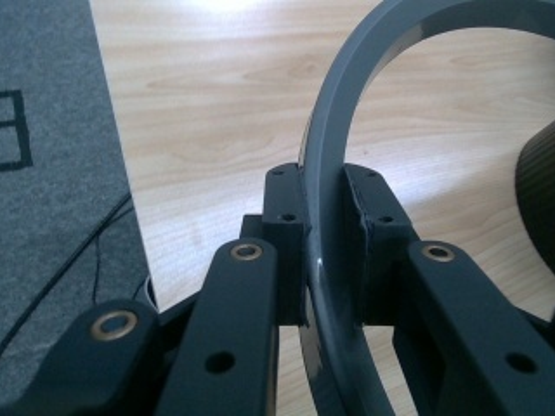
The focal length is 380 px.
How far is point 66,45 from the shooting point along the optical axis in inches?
39.95

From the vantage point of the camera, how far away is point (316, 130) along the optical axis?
4.20 inches

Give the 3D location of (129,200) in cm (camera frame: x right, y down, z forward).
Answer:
(-34.5, -1.8, 89.9)

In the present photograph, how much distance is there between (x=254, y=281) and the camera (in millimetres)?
68

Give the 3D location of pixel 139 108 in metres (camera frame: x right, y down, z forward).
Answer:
(-0.101, -0.073, 0.283)

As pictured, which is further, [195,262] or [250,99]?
[250,99]

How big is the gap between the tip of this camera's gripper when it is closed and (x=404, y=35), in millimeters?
73

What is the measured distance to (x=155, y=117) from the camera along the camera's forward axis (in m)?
0.282

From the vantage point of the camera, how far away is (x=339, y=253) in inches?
3.68

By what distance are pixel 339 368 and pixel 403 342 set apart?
15 mm

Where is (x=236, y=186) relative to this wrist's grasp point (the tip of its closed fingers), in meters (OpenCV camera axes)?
(-0.040, -0.011, 0.167)

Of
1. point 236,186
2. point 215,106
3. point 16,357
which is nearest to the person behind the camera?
point 236,186

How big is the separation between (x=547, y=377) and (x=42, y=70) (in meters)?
1.178

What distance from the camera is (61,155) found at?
90.5cm

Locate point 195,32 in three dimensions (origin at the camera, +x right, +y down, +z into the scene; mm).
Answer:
(-69, -148, 320)

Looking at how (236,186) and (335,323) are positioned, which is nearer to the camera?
(335,323)

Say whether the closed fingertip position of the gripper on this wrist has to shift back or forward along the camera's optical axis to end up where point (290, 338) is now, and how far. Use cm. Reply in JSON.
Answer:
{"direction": "forward", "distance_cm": 13.6}

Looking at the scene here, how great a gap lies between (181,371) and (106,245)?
88.2 centimetres

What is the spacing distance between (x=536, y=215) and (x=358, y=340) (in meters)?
0.297

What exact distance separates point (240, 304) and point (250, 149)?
0.767 feet

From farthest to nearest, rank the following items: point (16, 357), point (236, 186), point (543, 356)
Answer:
point (16, 357) > point (236, 186) > point (543, 356)

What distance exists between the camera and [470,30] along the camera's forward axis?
15.75 inches

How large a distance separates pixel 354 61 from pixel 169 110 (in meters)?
0.200

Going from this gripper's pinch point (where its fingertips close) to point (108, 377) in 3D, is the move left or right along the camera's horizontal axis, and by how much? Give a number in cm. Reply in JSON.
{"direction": "left", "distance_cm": 3.3}

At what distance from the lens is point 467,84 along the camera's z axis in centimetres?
36.7

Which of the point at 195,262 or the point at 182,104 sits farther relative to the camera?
the point at 182,104

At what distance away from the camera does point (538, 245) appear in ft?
1.002
